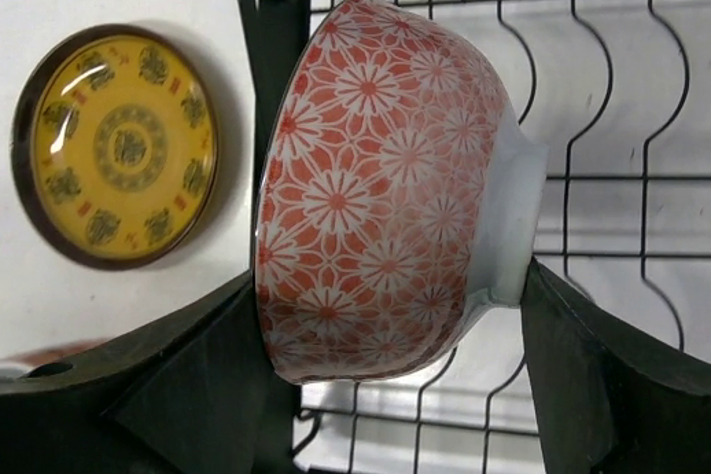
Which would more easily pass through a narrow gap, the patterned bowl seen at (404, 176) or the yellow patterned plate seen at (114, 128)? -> the patterned bowl
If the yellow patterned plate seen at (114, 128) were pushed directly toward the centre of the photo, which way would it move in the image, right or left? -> right
